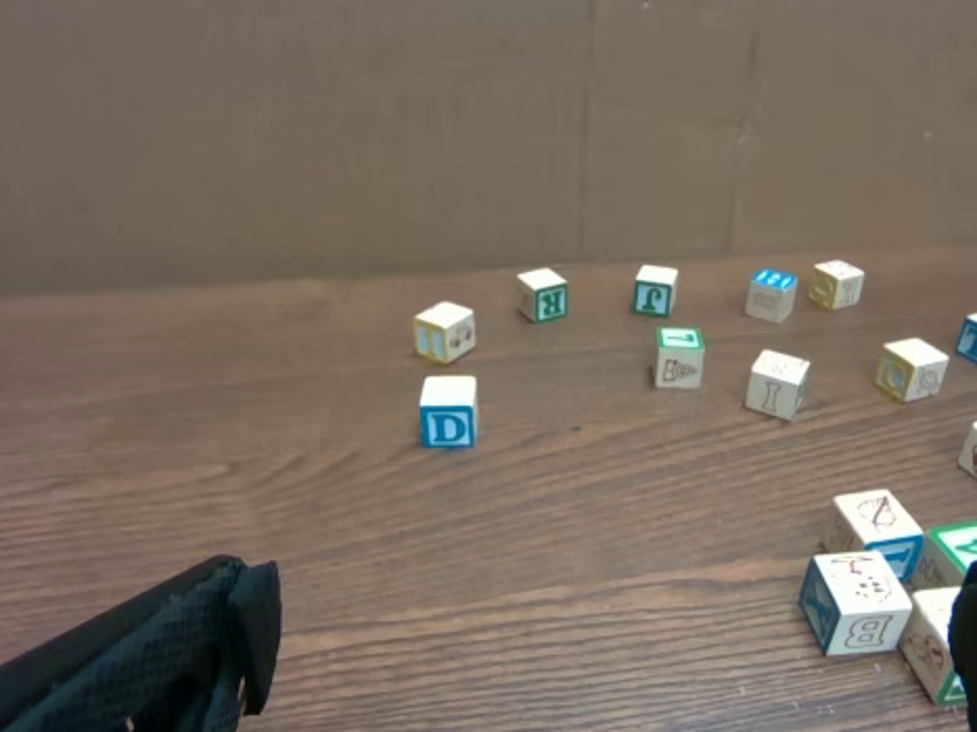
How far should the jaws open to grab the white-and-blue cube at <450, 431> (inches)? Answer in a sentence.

Width-wise, the white-and-blue cube at <450, 431> comes in at 1.2 in.

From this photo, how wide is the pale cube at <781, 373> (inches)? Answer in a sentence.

For the pale cube at <781, 373>, the width is 1.3 in.

